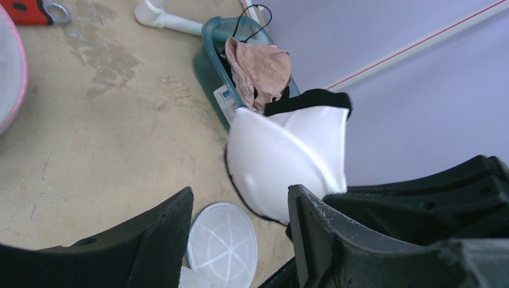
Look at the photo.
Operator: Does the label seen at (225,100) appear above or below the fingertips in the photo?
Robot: Above
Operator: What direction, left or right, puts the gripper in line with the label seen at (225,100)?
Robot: Left
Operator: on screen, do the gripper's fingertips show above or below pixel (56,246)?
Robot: Above
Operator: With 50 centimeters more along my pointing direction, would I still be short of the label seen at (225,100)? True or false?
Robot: False
